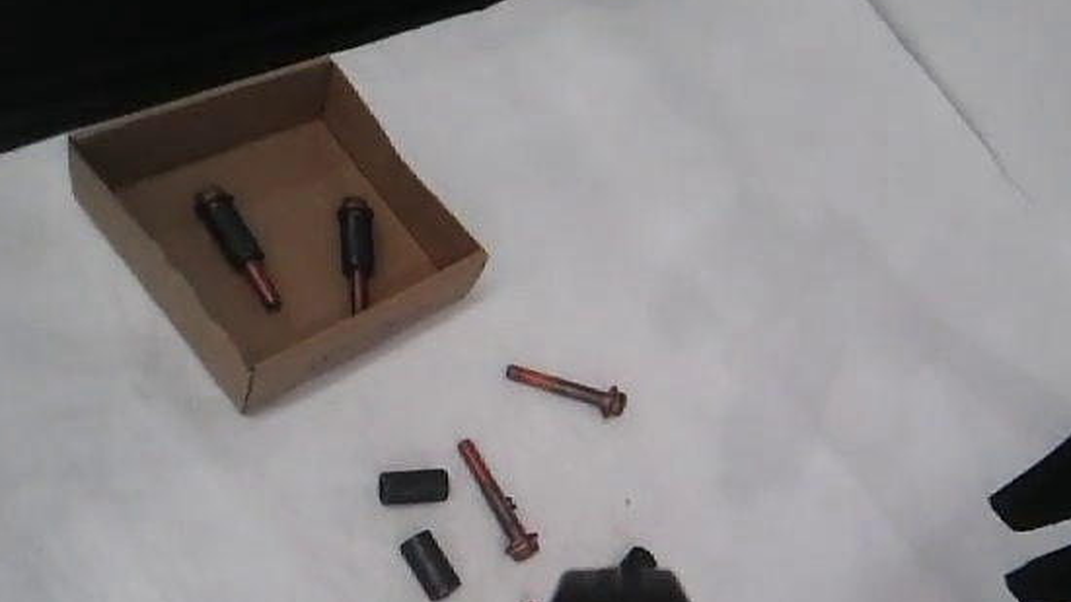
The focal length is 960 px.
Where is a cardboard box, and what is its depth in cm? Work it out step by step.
Pixel: (357, 341)
Endpoints: (156, 301), (381, 128)
Apparent size = √((381 − 156)² + (301 − 128)²) = 284 px
Real size ≈ 15.1 cm
Distance = focal length × real size / apparent size = 960 × 15.1 / 284 = 51.0 cm
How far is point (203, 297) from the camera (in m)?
0.49
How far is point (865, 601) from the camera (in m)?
0.59
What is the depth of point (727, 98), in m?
0.72
